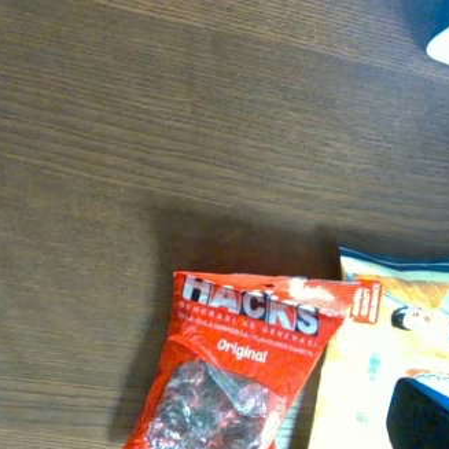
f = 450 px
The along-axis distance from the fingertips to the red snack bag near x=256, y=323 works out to 0.156 m.
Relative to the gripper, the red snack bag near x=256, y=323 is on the right.
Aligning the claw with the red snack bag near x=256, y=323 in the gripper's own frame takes 0.051 m to the right and 0.090 m down.
